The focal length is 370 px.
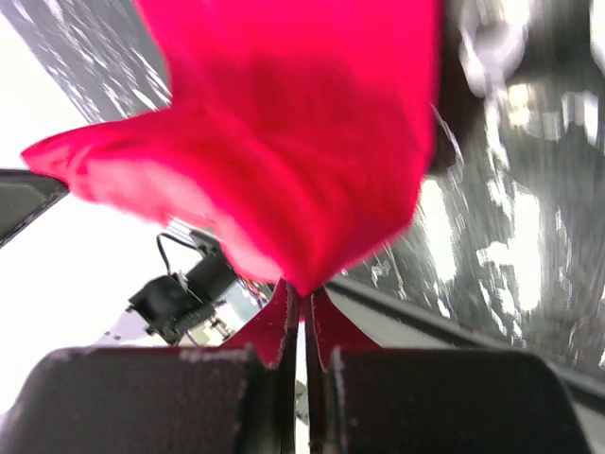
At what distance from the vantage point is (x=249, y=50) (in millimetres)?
193

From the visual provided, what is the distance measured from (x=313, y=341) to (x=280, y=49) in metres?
0.150

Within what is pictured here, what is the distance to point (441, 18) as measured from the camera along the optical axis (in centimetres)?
13.3

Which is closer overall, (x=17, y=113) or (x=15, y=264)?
(x=17, y=113)

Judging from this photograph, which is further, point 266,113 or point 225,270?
point 225,270

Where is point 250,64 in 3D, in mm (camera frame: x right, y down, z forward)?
(-30, -89, 197)

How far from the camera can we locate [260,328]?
0.089 meters

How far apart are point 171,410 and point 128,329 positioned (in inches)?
19.42

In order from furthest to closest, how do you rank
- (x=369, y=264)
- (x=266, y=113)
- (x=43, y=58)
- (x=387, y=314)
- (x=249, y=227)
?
(x=43, y=58) > (x=387, y=314) > (x=369, y=264) > (x=266, y=113) > (x=249, y=227)

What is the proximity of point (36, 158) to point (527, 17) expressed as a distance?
257 millimetres

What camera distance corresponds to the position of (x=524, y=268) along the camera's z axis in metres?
0.188

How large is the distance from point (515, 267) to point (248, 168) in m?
0.145

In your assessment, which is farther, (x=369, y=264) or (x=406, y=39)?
(x=369, y=264)

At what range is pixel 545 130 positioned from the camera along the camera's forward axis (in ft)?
0.443

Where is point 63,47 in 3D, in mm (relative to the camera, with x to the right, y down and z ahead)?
(-292, -221, 441)

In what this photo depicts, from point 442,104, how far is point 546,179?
5.2 centimetres

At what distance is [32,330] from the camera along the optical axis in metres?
0.693

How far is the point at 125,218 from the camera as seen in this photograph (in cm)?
75.3

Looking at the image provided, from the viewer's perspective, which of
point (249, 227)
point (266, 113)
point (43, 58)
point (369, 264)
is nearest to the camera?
point (249, 227)

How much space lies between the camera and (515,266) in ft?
0.627

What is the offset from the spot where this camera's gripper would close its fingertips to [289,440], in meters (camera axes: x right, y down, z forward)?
(-0.001, 0.020, -0.079)

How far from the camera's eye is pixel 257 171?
0.530 ft

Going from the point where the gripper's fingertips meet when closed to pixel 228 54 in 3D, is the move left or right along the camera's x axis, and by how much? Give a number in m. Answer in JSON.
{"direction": "left", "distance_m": 0.041}

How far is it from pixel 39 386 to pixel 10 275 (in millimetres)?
787

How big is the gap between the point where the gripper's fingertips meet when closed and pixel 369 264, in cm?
15.6

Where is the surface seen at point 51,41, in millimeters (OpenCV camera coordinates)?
(-319, -238, 458)

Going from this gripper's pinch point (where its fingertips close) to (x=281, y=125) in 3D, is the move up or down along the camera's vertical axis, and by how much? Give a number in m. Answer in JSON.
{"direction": "up", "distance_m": 0.074}
